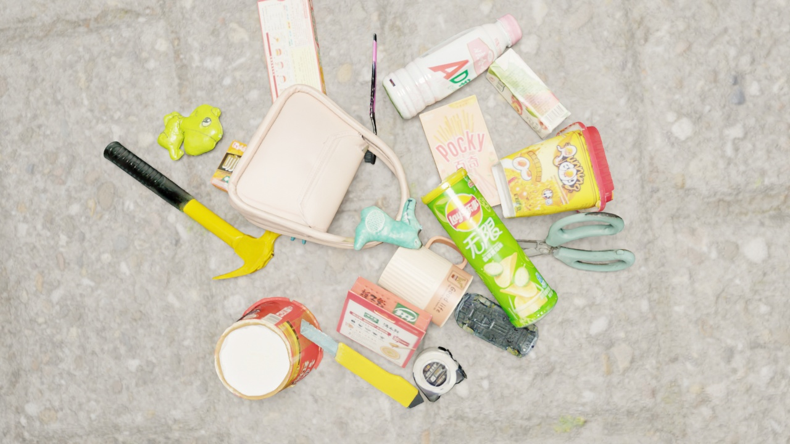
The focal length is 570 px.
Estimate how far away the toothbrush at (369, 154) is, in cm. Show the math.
Opposite edges: (374, 33), (370, 163)
True size parallel to the image plane ≈ 18.8 cm
Size in the image = sqrt((374 - 370)^2 + (163 - 33)^2) = 130 px
Depth = focal length * true size / size in the image = 570 * 18.8 / 130 = 82.4 cm
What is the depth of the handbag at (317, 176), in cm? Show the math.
Opposite edges: (256, 129), (400, 218)
True size parallel to the image plane ≈ 23.2 cm
Size in the image = sqrt((400 - 256)^2 + (218 - 129)^2) = 169 px
Depth = focal length * true size / size in the image = 570 * 23.2 / 169 = 78.2 cm
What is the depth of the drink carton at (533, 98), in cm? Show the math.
Opposite edges: (495, 59), (556, 127)
True size parallel to the image plane ≈ 12.4 cm
Size in the image = sqrt((556 - 495)^2 + (127 - 59)^2) = 91 px
Depth = focal length * true size / size in the image = 570 * 12.4 / 91 = 77.7 cm
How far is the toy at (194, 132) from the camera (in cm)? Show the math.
Opposite edges: (159, 135), (223, 134)
True size parallel to the image plane ≈ 9.5 cm
Size in the image = sqrt((223 - 159)^2 + (135 - 134)^2) = 64 px
Depth = focal length * true size / size in the image = 570 * 9.5 / 64 = 84.6 cm
